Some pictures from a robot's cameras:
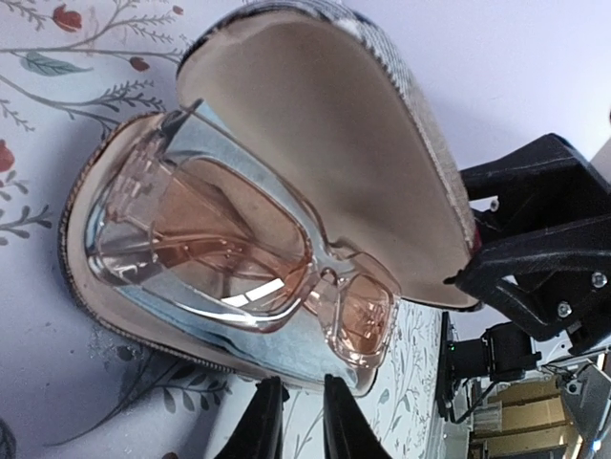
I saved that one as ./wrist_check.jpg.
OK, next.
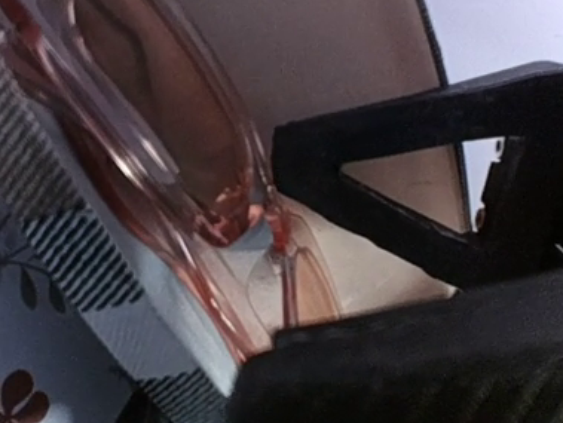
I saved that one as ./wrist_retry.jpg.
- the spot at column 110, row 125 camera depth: 6 centimeters
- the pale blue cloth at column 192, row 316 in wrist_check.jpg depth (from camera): 7 centimeters
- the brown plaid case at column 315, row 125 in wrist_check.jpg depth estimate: 9 centimeters
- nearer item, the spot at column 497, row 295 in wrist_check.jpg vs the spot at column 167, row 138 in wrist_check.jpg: the spot at column 167, row 138 in wrist_check.jpg
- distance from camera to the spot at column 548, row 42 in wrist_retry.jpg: 52 centimeters
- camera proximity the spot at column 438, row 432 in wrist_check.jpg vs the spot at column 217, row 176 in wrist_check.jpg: the spot at column 217, row 176 in wrist_check.jpg
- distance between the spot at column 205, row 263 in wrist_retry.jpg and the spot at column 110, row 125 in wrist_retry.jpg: 3 centimeters
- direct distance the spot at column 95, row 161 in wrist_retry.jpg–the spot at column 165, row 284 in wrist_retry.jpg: 2 centimeters
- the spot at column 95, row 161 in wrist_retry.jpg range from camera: 6 centimeters
